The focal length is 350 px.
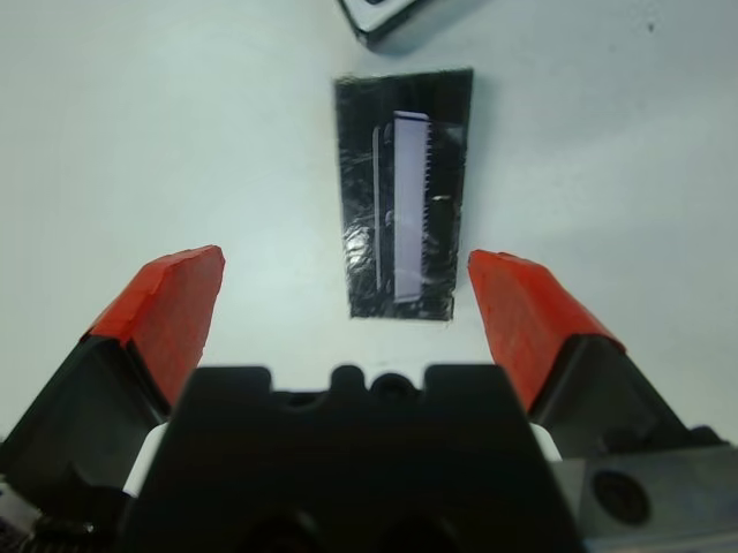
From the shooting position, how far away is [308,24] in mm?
172

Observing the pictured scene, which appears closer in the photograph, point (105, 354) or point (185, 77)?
point (105, 354)

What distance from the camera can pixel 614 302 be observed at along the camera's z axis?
194 millimetres

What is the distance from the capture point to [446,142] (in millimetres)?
151

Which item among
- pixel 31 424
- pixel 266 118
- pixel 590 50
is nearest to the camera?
pixel 31 424

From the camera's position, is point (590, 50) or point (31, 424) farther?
point (590, 50)

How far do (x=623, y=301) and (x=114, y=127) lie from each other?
0.326 meters

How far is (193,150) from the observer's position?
0.217m

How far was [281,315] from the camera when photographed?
0.258m

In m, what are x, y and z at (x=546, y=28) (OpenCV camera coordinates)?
(0.087, -0.115, 0.150)

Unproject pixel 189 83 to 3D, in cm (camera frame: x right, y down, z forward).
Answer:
(-9.1, -12.0, 20.1)

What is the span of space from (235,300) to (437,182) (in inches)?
6.78

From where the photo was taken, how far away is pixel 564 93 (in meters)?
0.158

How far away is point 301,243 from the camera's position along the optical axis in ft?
0.747

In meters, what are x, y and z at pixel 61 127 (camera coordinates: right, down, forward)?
(-0.195, -0.111, 0.233)

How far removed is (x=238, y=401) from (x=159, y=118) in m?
0.225

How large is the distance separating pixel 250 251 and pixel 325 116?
0.331 feet

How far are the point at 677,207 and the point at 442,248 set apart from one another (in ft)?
0.380

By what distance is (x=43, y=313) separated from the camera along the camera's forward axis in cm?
33.0

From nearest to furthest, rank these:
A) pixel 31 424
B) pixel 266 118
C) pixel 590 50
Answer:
1. pixel 31 424
2. pixel 590 50
3. pixel 266 118

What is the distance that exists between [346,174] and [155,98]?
138mm

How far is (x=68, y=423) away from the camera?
6.2 centimetres
